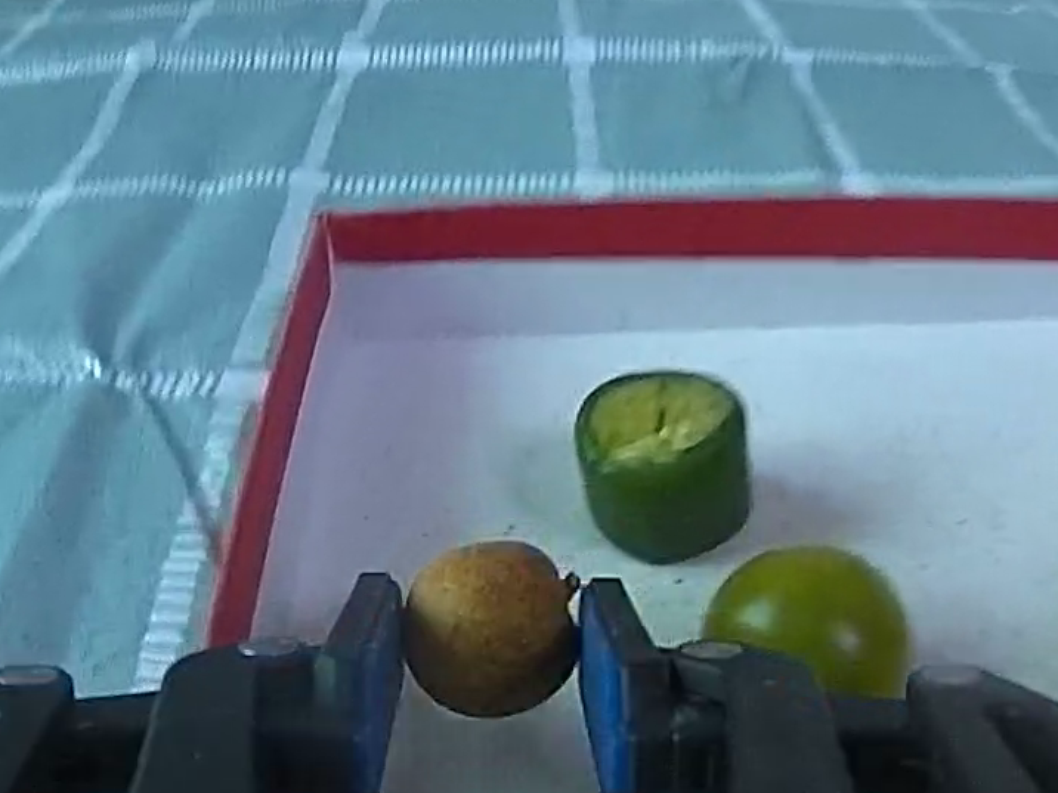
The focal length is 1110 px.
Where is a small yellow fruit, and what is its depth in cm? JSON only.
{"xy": [491, 634], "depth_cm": 14.0}
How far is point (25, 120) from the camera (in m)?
0.40
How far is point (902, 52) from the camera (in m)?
0.45
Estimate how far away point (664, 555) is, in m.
0.20
